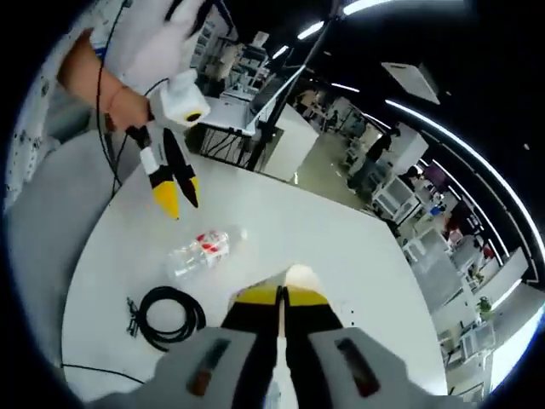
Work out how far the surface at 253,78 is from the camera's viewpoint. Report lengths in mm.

3570

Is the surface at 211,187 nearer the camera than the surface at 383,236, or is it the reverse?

surface at 211,187

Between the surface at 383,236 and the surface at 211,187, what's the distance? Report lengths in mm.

800

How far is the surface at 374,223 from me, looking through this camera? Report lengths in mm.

836

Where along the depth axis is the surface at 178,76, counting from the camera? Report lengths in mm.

150

